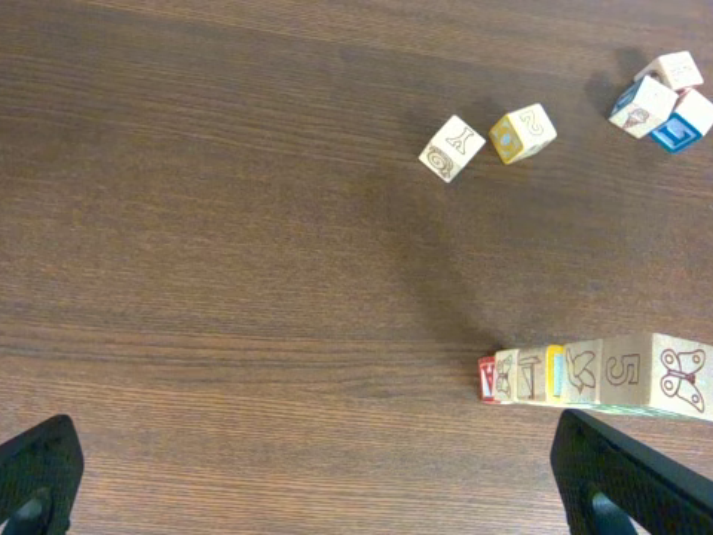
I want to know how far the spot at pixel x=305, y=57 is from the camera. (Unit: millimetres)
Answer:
approx. 382 millimetres
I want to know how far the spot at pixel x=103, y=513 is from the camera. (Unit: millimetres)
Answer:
approx. 274 millimetres
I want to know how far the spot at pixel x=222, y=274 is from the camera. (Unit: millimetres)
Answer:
approx. 325 millimetres
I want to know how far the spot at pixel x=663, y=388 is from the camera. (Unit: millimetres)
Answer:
approx. 198 millimetres
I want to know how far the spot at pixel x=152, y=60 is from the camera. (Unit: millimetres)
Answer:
approx. 356 millimetres
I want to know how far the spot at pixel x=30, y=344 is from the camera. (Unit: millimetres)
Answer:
approx. 289 millimetres
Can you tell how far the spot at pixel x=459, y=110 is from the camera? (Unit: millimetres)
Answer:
approx. 396 millimetres
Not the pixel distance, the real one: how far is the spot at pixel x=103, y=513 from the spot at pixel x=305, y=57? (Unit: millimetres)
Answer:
approx. 349 millimetres
